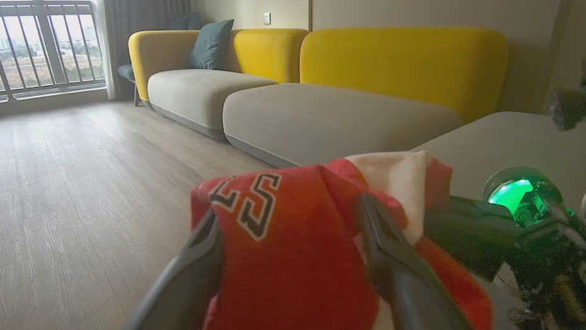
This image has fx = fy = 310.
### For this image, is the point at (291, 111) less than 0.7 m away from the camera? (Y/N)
N

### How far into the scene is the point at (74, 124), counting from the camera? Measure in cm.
244.3 cm

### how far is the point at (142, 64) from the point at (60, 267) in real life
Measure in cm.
208.2 cm

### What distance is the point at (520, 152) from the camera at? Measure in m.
0.748 m

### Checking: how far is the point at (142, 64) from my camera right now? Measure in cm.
261.2 cm

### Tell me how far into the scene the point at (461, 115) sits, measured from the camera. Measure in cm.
130.2 cm

